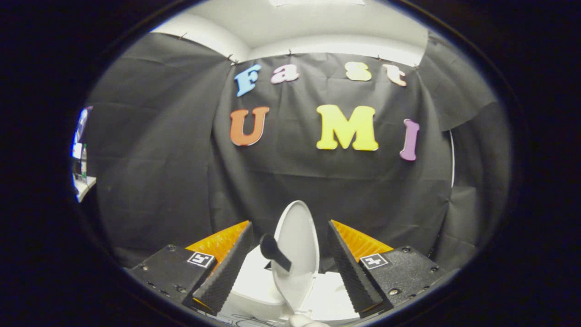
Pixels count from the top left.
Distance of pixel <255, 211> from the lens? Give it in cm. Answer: 108.4
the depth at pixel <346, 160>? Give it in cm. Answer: 88.3
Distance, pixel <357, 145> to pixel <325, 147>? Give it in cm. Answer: 20.5
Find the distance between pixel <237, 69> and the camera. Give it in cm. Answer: 109.7
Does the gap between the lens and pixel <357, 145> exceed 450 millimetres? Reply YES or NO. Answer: YES
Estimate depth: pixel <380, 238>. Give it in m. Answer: 0.795
